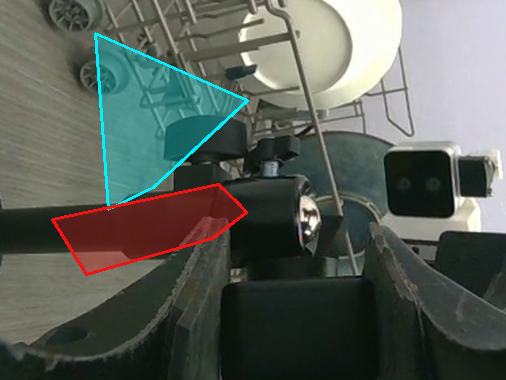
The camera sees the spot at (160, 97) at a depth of 48.9 cm.
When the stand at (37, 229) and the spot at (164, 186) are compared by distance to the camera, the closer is the stand at (37, 229).
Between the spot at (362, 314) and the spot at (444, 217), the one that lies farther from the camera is the spot at (444, 217).
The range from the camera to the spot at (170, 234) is 16.7 cm.
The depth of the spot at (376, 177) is 52.6 cm.
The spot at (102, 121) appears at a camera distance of 41.0 cm.
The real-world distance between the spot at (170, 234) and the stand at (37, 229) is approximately 5.1 cm.
